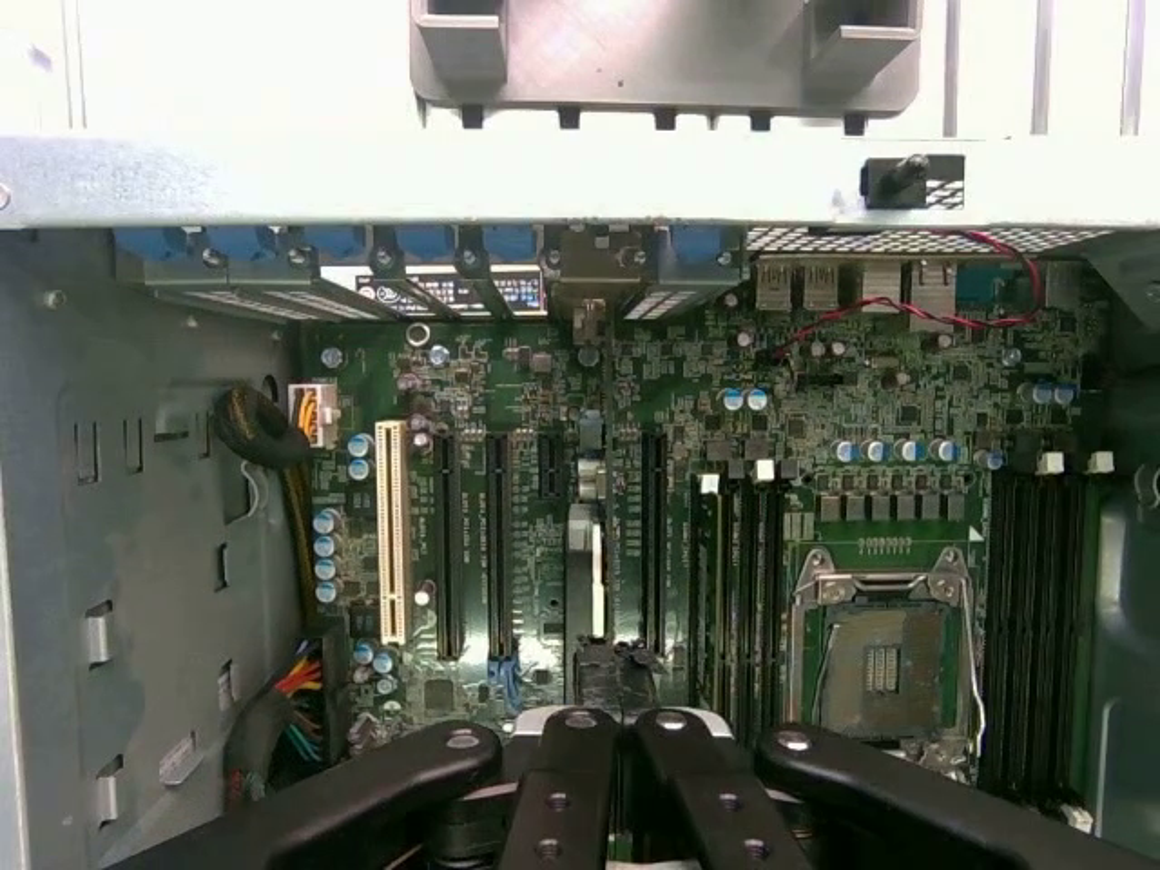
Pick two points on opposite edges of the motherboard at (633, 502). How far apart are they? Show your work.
True size: about 27.8 cm
Edge pixels: (312, 479), (995, 530)
Size in pixels = sqrt((995 - 312)^2 + (530 - 479)^2) = 685 px
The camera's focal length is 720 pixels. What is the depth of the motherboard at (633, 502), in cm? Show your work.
Distance from the camera = focal length * true size / size in pixels = 720 * 27.8 / 685 = 29.2 cm
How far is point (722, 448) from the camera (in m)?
0.281
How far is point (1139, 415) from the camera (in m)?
0.273
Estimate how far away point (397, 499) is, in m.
0.271
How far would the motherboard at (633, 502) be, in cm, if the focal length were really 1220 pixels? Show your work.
Distance from the camera = focal length * true size / size in pixels = 1220 * 27.8 / 685 = 49.5 cm
